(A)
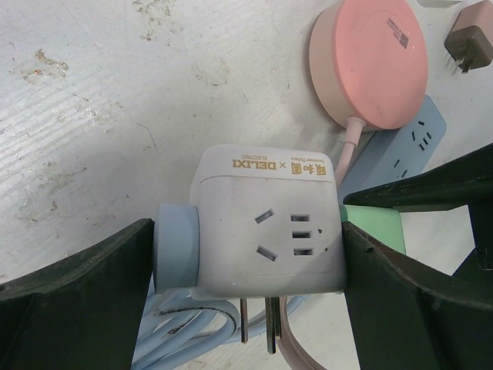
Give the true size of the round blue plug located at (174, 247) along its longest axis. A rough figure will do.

around 30 mm

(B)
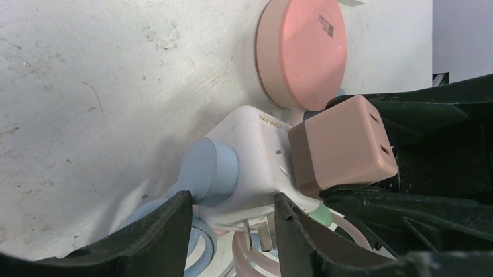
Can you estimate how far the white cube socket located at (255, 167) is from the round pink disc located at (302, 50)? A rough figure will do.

They're about 132 mm apart.

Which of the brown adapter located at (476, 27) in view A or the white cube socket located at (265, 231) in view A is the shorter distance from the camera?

Going with the white cube socket.

